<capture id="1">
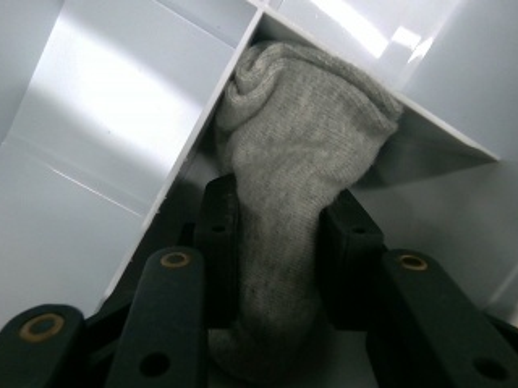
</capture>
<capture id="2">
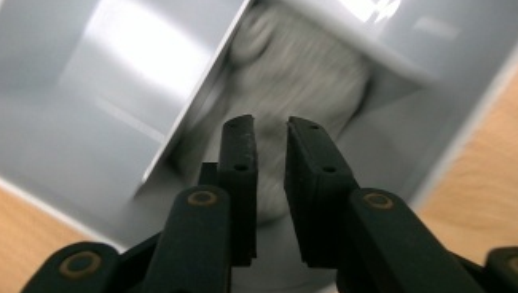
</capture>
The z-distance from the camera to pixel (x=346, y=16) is 15 cm.
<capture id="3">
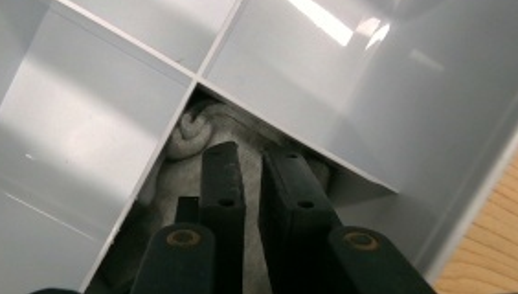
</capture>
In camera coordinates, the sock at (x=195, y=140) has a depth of 11 cm.
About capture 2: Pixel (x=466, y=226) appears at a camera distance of 17 cm.
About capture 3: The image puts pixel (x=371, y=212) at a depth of 11 cm.
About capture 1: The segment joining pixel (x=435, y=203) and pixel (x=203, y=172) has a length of 7 cm.
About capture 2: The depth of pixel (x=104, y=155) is 12 cm.
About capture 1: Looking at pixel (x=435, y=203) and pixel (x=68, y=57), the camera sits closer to pixel (x=435, y=203).
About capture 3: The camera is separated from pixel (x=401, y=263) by 6 cm.
